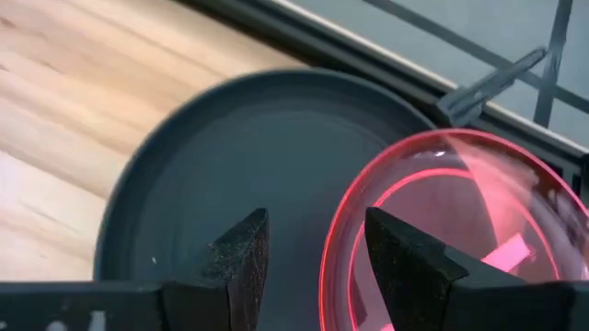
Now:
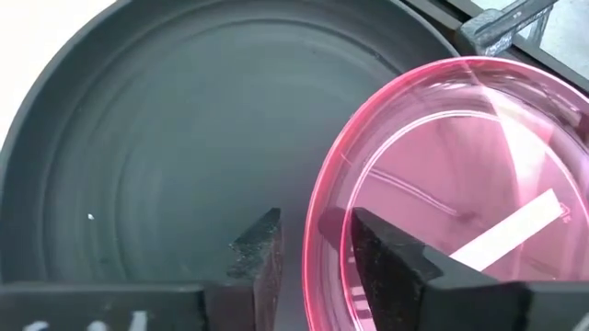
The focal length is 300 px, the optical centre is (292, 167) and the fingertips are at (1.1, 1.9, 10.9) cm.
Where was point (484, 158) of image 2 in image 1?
[464, 208]
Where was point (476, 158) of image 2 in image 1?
[457, 208]
